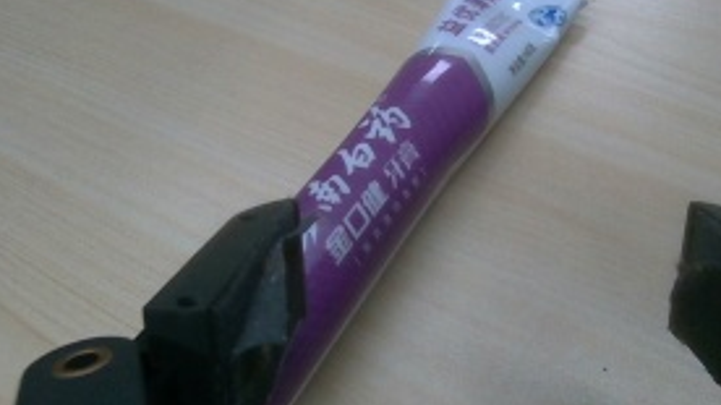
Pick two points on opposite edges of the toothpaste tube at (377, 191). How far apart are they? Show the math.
Real size ≈ 2.7 cm
Edge pixels: (331, 157), (417, 220)
Size in pixels = √((417 − 331)² + (220 − 157)²) = 107 px
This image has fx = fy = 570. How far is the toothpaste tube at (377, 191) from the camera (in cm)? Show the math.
Depth = focal length × real size / size in pixels = 570 × 2.7 / 107 = 14.4 cm
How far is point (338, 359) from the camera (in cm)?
14.3
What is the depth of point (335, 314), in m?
0.127
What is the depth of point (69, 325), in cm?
15.0
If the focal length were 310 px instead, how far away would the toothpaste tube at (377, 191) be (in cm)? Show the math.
Depth = focal length × real size / size in pixels = 310 × 2.7 / 107 = 7.8 cm
